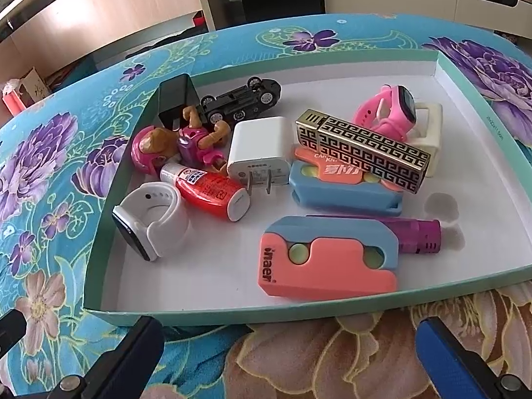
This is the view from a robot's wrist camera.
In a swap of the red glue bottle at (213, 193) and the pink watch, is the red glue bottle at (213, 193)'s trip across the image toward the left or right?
right

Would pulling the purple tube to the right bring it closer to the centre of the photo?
no

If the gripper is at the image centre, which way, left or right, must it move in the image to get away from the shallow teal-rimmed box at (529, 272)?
left

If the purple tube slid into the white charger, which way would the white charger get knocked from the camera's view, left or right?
left

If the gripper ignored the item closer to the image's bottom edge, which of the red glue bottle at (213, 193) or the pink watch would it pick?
the pink watch

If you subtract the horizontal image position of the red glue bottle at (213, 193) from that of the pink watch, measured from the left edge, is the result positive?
yes

